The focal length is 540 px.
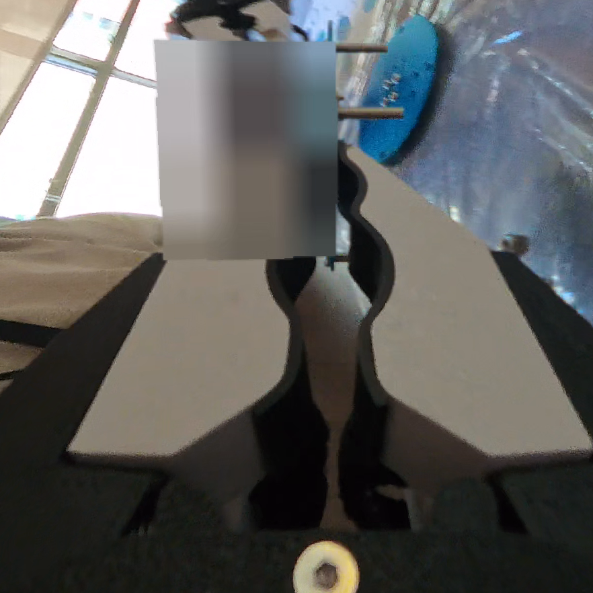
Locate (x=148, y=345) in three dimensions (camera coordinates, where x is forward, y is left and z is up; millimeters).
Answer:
(82, 21, -6)

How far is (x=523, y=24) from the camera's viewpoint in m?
0.180

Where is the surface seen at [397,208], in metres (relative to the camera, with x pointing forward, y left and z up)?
(0.104, -0.020, 0.018)

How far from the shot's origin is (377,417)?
7.4 centimetres

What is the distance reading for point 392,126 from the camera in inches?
10.42

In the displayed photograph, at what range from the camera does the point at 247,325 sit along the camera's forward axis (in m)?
0.084

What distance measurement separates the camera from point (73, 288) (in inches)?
16.73

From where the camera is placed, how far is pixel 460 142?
209 millimetres

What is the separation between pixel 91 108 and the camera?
8.556 feet

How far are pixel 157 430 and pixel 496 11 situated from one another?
0.681 ft

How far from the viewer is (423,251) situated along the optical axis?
0.094 metres

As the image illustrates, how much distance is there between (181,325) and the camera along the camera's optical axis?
0.277ft

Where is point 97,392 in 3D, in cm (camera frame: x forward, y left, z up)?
(7.7, 2.6, -1.1)
